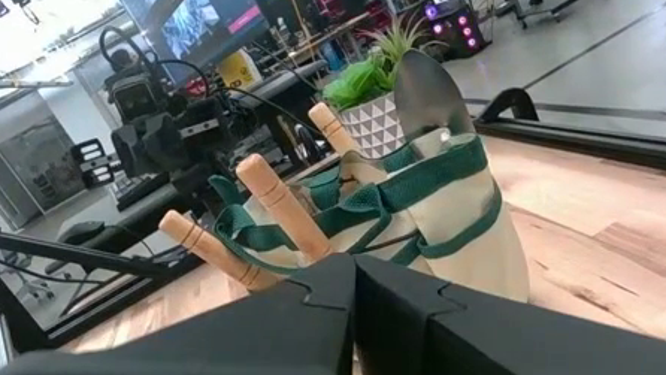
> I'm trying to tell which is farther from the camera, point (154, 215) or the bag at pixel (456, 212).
point (154, 215)
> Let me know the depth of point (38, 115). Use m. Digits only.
4.42
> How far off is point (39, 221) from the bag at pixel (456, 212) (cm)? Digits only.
508
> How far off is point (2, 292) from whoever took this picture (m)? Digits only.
0.69
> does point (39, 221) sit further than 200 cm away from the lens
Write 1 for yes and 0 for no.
1
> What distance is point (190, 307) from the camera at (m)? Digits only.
0.62
